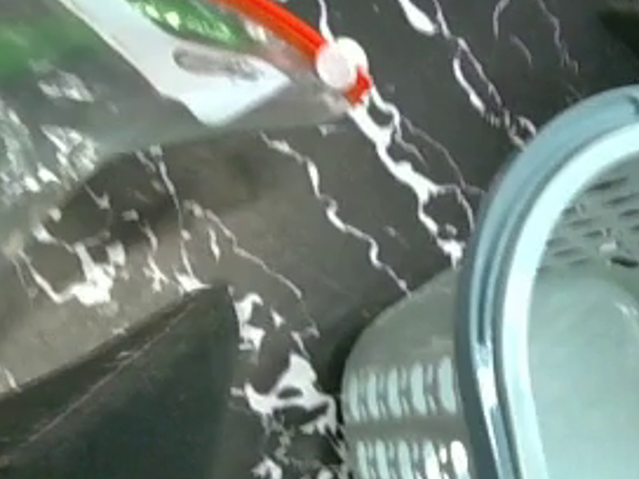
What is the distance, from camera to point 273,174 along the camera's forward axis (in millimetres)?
373

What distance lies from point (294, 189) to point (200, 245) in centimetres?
4.4

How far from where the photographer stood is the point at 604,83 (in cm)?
43.6

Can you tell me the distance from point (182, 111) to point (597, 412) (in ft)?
0.778

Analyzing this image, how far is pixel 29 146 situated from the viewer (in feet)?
0.838

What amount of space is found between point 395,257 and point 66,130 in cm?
16.6

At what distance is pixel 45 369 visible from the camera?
0.333m

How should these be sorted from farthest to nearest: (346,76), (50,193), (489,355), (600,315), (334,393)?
(600,315), (334,393), (346,76), (50,193), (489,355)

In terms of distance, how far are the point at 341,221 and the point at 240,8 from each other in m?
0.100

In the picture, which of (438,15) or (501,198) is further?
(438,15)

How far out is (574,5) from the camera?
1.444ft

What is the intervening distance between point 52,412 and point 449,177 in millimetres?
315

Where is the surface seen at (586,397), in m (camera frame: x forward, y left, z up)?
(0.394, -0.116, -0.069)

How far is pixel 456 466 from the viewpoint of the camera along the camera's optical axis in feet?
0.780

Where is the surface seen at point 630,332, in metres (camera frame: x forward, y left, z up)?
(0.408, -0.142, -0.043)

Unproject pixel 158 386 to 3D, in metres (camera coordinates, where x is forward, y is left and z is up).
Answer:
(0.118, 0.019, -0.018)

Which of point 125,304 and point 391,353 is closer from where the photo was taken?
point 391,353

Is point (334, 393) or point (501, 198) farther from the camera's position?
point (334, 393)

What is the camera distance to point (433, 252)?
1.271 ft

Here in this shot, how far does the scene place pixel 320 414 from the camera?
0.359m

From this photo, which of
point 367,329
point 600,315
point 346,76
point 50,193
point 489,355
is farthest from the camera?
point 600,315

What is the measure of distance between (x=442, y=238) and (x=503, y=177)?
0.178m

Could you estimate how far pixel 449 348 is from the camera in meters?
0.228
